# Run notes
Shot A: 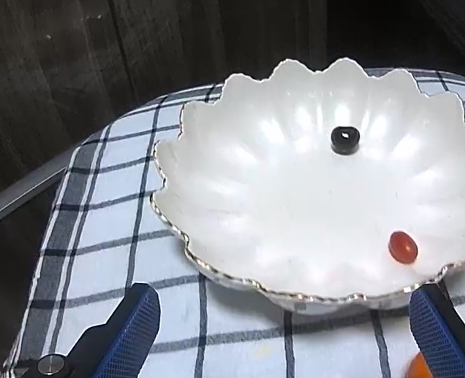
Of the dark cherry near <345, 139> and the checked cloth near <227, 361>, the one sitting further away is the dark cherry.
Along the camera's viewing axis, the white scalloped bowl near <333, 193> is 13 inches out.
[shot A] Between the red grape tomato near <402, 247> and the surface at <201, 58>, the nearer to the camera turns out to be the red grape tomato near <402, 247>.
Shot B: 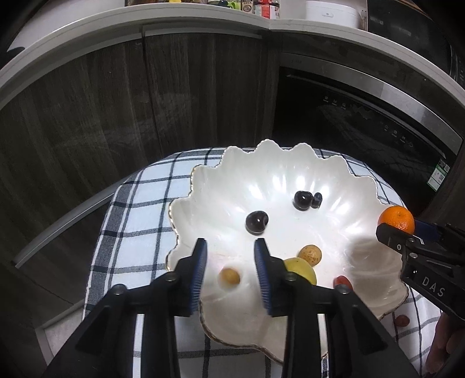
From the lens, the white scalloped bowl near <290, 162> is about 10 inches away.
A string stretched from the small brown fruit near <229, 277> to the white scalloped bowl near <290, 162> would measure 8 inches.
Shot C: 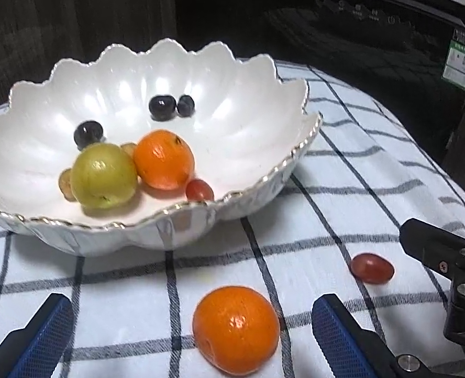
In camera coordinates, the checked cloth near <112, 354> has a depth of 6 inches.
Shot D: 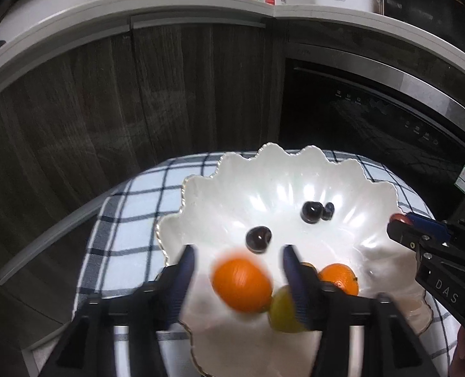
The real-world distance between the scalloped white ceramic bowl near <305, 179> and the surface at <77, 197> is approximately 17 inches.
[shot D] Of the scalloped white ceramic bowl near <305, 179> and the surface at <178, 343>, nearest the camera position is the surface at <178, 343>.
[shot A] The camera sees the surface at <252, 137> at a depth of 15 inches.
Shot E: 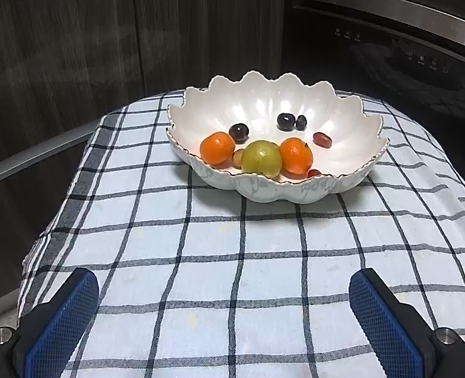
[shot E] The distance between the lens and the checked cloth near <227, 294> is 10 inches.
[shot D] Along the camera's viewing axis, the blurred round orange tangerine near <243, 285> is 5 inches out.
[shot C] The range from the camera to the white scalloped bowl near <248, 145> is 11 inches.
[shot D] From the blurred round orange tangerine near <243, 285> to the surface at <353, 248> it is 6 inches.
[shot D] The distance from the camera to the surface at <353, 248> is 8 inches.
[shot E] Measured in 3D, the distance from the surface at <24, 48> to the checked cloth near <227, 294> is 21 inches.
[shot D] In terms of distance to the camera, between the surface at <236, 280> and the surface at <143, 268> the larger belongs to the surface at <143, 268>.
